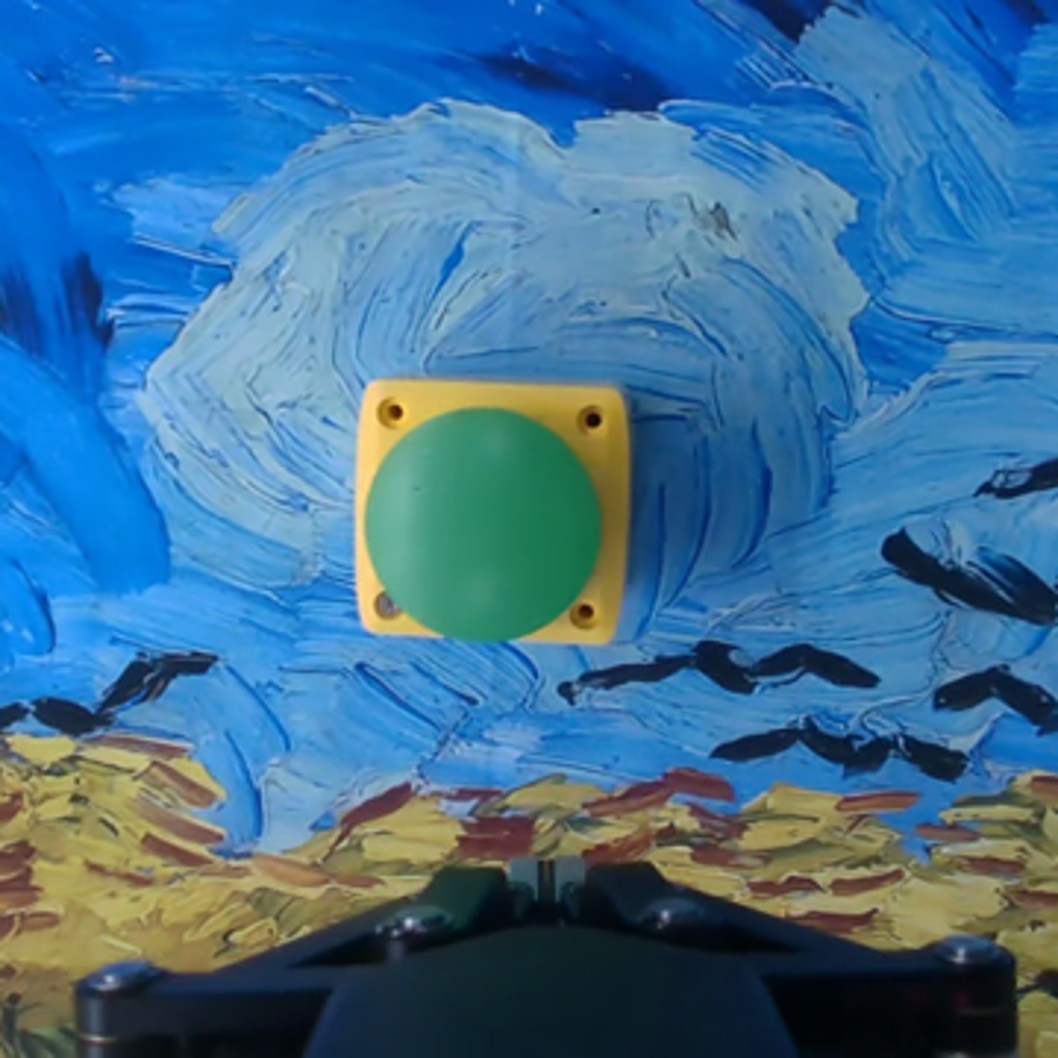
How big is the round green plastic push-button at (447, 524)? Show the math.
Physical span ≈ 5.8 cm
Opposite edges: (365, 524), (598, 524)
Span in the image = 598 - 365 = 233 px
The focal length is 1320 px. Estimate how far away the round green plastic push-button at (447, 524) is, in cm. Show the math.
Depth = focal length × physical span / span in the image = 1320 × 5.8 / 233 = 32.9 cm
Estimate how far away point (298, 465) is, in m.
0.420
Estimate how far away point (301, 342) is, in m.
0.415
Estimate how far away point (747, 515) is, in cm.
41.6
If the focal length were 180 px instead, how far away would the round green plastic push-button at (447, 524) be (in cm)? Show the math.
Depth = focal length × physical span / span in the image = 180 × 5.8 / 233 = 4.5 cm
